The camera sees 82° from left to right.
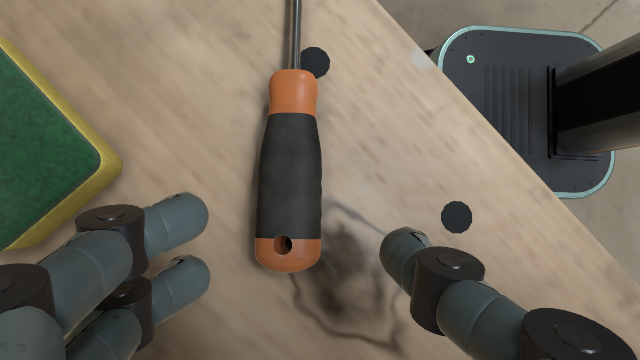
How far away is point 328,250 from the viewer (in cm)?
20.4

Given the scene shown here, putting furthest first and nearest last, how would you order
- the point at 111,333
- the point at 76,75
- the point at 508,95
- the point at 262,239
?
1. the point at 508,95
2. the point at 76,75
3. the point at 262,239
4. the point at 111,333

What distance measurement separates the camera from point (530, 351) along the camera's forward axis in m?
0.075

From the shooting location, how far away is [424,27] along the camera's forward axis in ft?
3.782

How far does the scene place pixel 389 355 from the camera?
203mm

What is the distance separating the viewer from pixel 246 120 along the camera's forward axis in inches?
8.05

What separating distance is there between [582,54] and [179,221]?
1115 millimetres

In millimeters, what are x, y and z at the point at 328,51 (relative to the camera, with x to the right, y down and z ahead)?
(5, -73, 211)

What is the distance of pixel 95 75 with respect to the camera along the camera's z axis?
199mm

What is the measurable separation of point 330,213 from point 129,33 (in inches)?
5.82

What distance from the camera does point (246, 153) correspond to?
203 millimetres

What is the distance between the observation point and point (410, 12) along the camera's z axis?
115.2 centimetres

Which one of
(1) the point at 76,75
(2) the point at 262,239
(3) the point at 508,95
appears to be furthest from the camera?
(3) the point at 508,95

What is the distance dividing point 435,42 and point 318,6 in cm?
106.0

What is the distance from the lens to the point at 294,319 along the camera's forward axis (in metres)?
0.199

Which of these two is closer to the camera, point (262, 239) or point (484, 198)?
point (262, 239)

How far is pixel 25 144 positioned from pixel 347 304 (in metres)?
0.172

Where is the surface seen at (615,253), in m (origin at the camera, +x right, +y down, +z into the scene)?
(0.927, 0.231, 1.158)

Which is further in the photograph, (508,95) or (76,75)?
(508,95)

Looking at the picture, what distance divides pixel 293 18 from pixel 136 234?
0.483 feet

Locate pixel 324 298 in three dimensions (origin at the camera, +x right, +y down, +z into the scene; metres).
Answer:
(0.002, 0.064, 0.201)

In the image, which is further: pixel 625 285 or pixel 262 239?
pixel 625 285

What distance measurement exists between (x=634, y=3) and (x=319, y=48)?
5.056 feet
